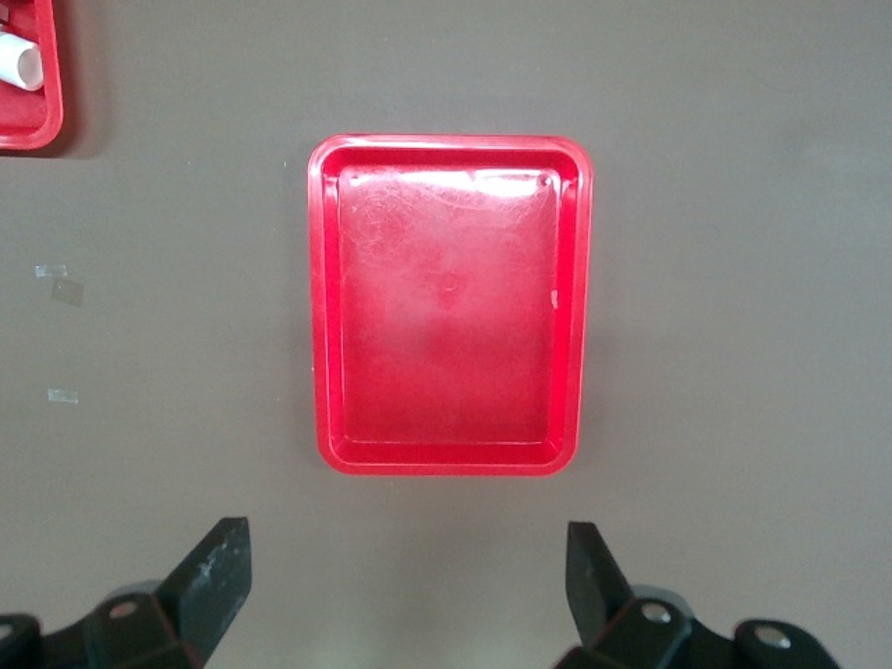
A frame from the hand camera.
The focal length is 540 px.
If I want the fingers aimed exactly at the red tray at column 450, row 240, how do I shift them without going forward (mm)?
right: 16 millimeters, up: 111 millimeters
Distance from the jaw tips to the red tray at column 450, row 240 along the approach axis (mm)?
~388 millimeters
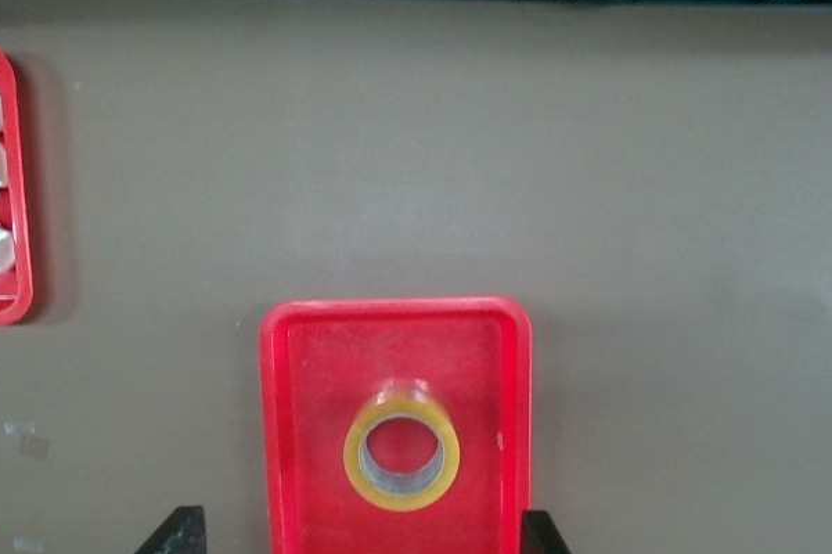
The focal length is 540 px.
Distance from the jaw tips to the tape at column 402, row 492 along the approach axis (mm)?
~348 millimeters
